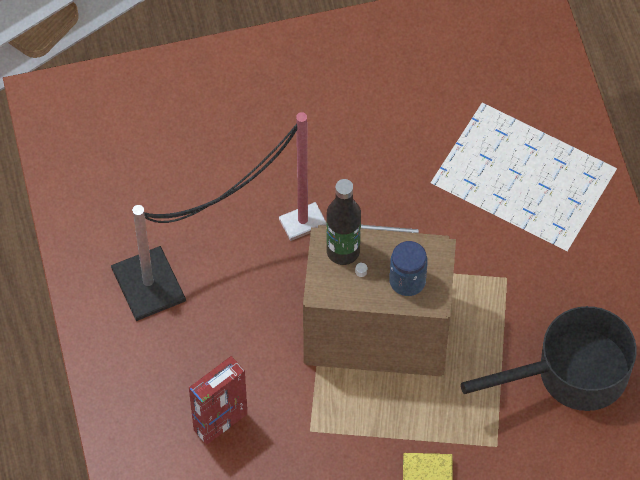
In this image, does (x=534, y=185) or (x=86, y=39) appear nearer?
(x=534, y=185)

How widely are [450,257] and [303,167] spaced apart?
32.5cm

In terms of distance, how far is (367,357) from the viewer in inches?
172.24

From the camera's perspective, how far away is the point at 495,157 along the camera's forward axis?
4638mm

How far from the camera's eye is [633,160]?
537.9cm

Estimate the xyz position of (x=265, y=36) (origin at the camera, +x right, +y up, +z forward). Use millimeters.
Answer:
(-109, 406, 4770)

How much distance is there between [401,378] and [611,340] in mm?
399

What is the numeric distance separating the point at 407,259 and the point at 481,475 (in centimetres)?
45.2

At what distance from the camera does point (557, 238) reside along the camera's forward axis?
4.55m

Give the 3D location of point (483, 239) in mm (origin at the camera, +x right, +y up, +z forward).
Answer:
(312, 1, 4553)

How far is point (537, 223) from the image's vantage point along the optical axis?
14.991 feet

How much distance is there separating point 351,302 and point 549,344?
0.44 m

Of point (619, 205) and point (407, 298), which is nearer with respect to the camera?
point (407, 298)

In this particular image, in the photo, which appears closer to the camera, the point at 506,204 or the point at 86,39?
the point at 506,204

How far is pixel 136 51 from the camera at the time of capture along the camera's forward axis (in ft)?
15.59

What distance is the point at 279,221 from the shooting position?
14.999 feet

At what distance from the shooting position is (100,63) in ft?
15.55
